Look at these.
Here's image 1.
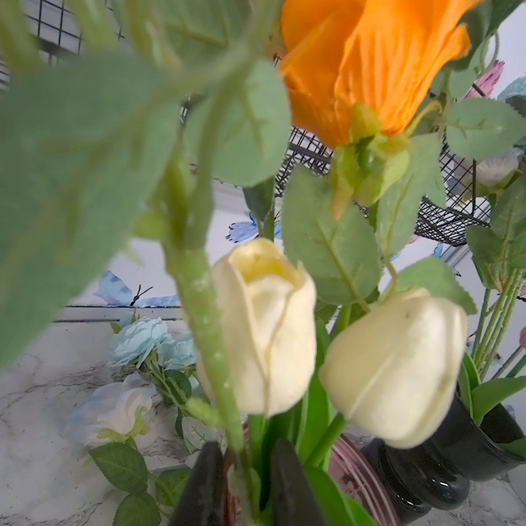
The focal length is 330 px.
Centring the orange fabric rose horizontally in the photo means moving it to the left.
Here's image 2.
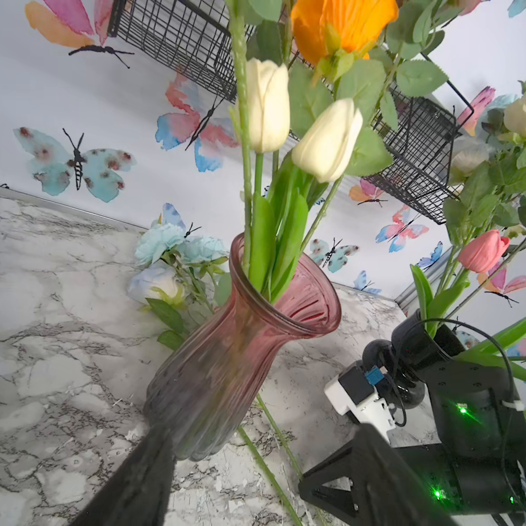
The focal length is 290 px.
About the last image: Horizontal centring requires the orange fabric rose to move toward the left.
